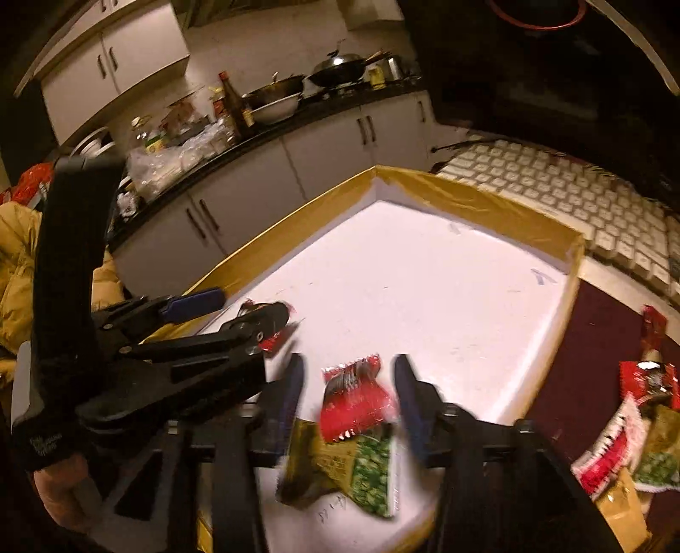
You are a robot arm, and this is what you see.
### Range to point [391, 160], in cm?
112.3 centimetres

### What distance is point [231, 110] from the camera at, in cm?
65.9 centimetres

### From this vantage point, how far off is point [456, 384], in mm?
135 millimetres

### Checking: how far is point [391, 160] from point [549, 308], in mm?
1170 millimetres

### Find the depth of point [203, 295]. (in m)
0.177 metres

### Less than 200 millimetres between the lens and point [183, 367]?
yep

